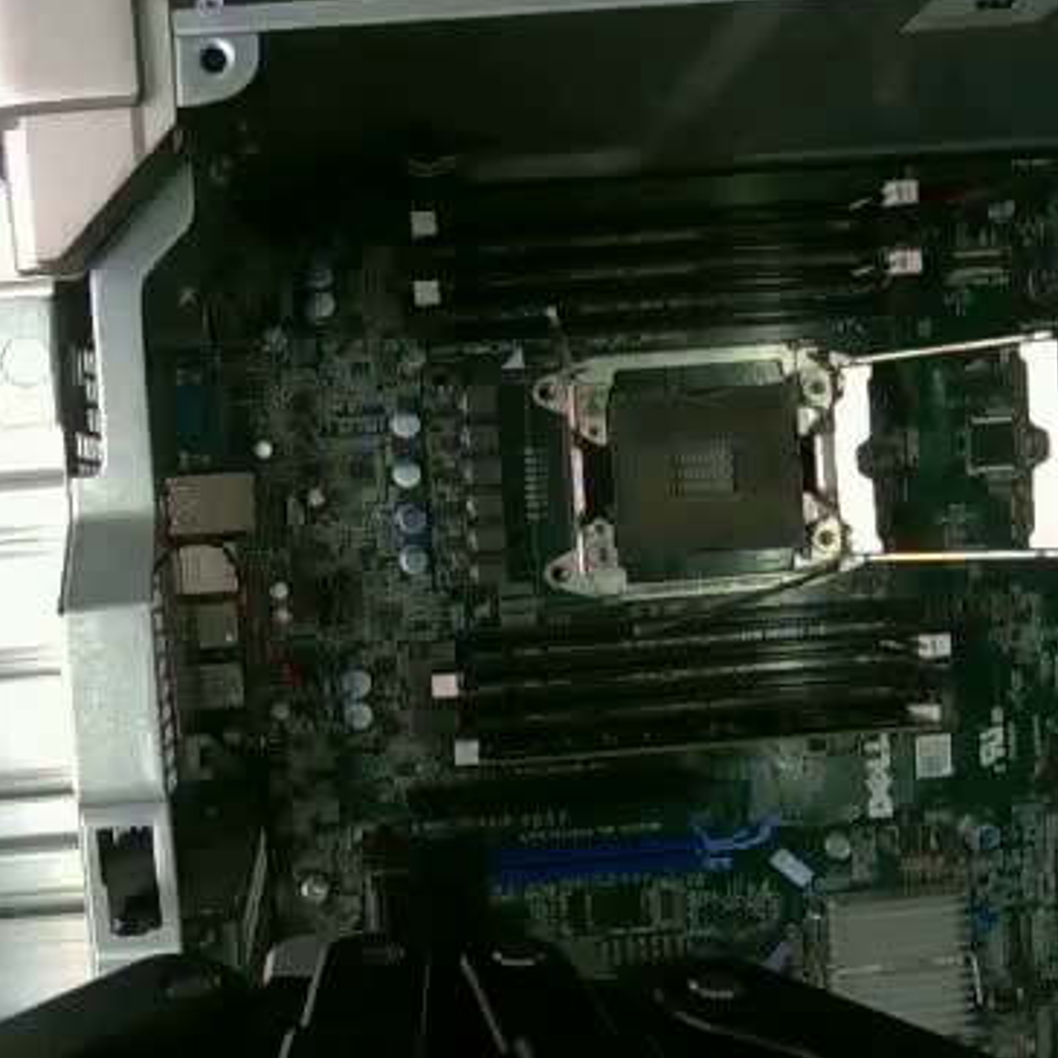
Query: Would a finger opening of 5 cm be wide enough for the CPU socket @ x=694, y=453?
[A] Yes
[B] No
Result: [B] No
Query: So if the CPU socket @ x=694, y=453 were to go to where the motherboard @ x=656, y=546 is, what's that move in the camera's left/right, up/down and forward/back?
[A] left 1.1 cm; up 2.9 cm; forward 0.1 cm
[B] left 1.1 cm; down 2.9 cm; forward 0.1 cm
Result: [B] left 1.1 cm; down 2.9 cm; forward 0.1 cm
